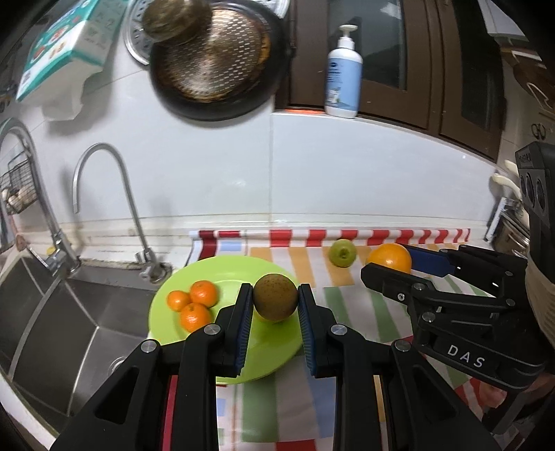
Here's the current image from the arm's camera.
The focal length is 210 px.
Comparing the green plate at (x=168, y=325) with the brown round fruit at (x=275, y=297), the object at greater depth is the green plate.
From the lens, the spot at pixel (x=406, y=238) is about 42 cm away.
Comparing the spot at pixel (x=203, y=102) and the spot at pixel (x=379, y=243), the more distant object is the spot at pixel (x=379, y=243).
The depth at the spot at pixel (x=346, y=220) is 41 cm.
The real-world distance between the brown round fruit at (x=275, y=297) and the spot at pixel (x=379, y=243) is approximately 38 cm.
As the crow flies, the spot at pixel (x=394, y=186) to the spot at pixel (x=312, y=158) is 18 cm.
